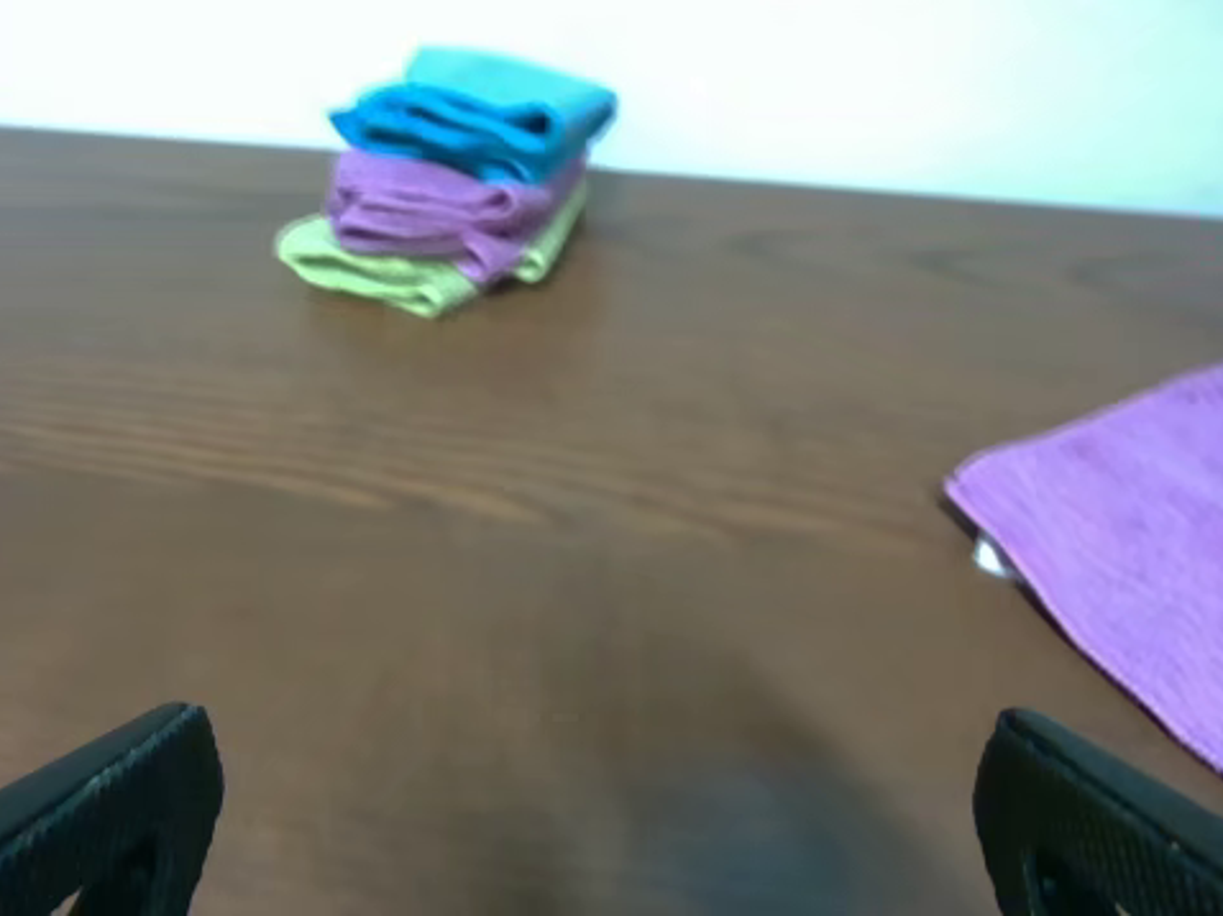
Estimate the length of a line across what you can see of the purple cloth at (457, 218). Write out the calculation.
Physical size ≈ 11.7 cm
Endpoints: (328, 214), (547, 221)
Size in the image = √((547 - 328)² + (221 - 214)²) = 219 px
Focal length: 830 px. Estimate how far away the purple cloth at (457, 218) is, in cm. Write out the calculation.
Distance = focal length · physical size / size in the image = 830 · 11.7 / 219 = 44.3 cm
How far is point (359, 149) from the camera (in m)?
0.441
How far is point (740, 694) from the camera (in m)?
0.272
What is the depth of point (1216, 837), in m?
0.065
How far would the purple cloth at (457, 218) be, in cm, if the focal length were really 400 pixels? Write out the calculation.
Distance = focal length · physical size / size in the image = 400 · 11.7 / 219 = 21.4 cm
